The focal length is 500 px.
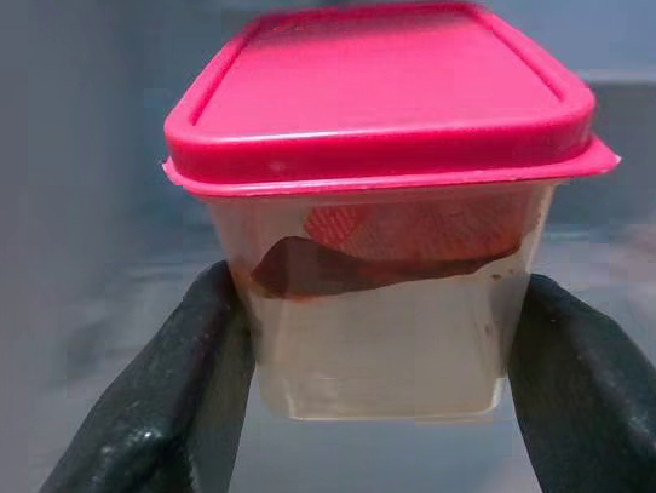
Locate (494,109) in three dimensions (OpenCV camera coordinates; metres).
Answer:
(0.022, -0.018, 0.064)

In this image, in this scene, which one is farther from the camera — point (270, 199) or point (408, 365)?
point (408, 365)

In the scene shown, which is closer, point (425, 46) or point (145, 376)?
point (145, 376)

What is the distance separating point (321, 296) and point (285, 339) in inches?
0.52

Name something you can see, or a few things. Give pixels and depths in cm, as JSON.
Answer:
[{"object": "container", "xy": [386, 207], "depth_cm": 7.0}]

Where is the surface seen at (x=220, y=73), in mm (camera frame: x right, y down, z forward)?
(-20, -32, 92)

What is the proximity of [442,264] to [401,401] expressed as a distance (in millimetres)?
38

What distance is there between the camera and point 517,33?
0.095 m

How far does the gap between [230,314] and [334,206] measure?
26 millimetres

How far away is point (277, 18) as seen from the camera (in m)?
0.125

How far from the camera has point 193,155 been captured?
0.211 ft

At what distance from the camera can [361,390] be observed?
3.97 inches

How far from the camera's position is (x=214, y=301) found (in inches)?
3.14

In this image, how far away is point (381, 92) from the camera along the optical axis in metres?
0.074

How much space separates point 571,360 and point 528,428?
2.3 cm

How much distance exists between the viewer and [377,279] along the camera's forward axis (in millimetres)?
81

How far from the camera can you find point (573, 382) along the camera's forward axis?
0.068 metres
